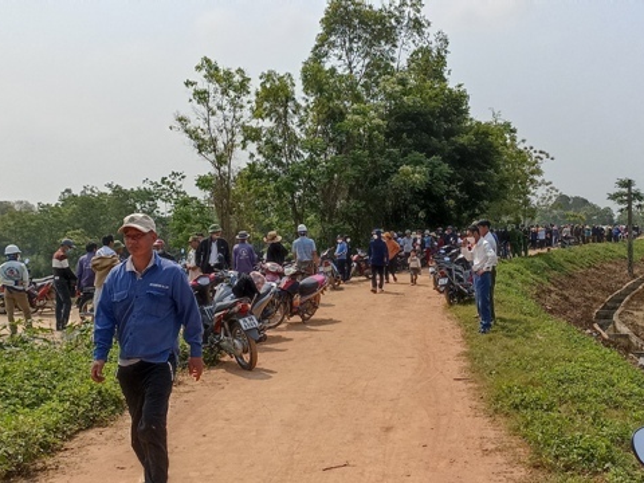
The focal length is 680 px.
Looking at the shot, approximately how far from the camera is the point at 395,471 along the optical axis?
518cm

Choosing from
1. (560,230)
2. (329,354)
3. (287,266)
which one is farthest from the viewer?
(560,230)

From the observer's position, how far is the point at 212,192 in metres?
22.3

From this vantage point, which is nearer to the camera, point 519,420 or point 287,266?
point 519,420

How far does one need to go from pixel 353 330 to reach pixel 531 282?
12151mm

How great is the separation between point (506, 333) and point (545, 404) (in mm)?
4170

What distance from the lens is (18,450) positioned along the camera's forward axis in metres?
5.31

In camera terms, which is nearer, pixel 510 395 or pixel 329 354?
pixel 510 395

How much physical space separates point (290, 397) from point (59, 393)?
7.63 ft

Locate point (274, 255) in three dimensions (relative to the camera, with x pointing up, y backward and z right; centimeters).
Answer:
(-28, -1344, -93)

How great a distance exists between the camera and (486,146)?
94.0 feet

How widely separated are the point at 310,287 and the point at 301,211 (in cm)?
1235

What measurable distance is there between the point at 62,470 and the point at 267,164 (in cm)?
1839

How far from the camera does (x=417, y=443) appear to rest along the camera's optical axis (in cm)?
580

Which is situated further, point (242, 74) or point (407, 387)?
point (242, 74)

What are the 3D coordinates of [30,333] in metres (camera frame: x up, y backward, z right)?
(-1.23, -9.20, -3.92)

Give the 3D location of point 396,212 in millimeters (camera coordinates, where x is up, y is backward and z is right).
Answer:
(1180, -27910, 3041)

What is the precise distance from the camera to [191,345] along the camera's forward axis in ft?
15.2

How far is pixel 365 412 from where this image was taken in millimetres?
6709

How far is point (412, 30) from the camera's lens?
1211 inches

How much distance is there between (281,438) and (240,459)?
0.57 metres

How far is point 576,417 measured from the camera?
239 inches

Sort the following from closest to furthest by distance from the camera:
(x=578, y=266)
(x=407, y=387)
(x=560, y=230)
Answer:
1. (x=407, y=387)
2. (x=578, y=266)
3. (x=560, y=230)
